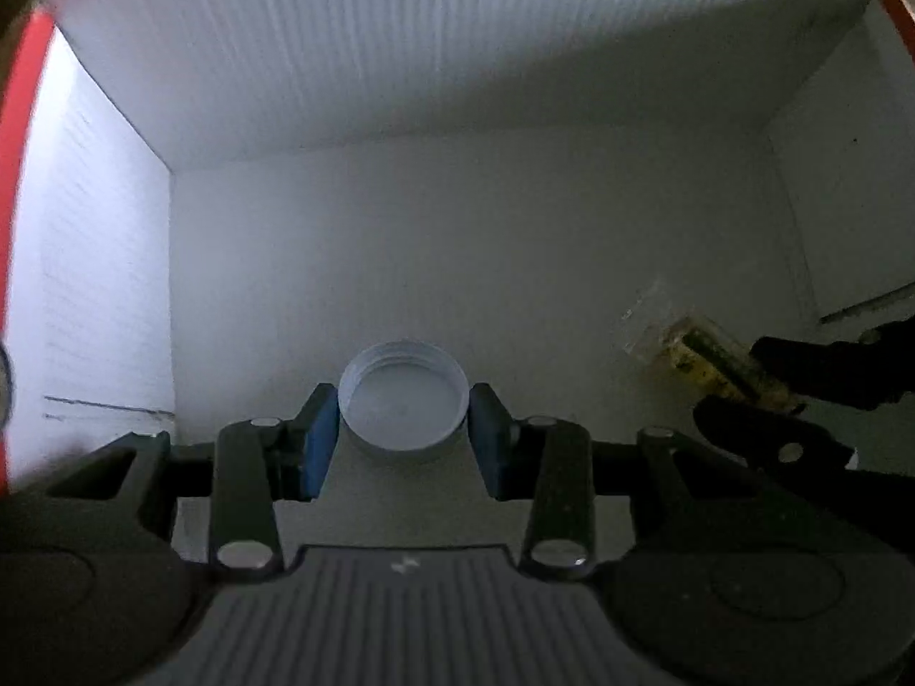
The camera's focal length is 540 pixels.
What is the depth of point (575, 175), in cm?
19.9
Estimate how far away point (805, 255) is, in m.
0.188
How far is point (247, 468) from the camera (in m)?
0.083
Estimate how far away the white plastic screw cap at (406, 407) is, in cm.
16.4
